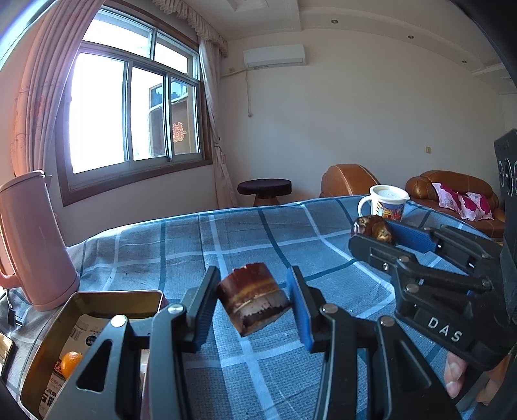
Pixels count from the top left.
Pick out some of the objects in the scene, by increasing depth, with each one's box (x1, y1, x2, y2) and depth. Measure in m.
1. white cup: [358, 185, 409, 221]; 0.345 m
2. brown leather sofa: [320, 164, 379, 197]; 1.277 m
3. pink curtain: [199, 37, 237, 209]; 1.681 m
4. white air conditioner: [244, 44, 306, 69]; 1.791 m
5. round dark stool: [237, 179, 292, 206]; 2.040 m

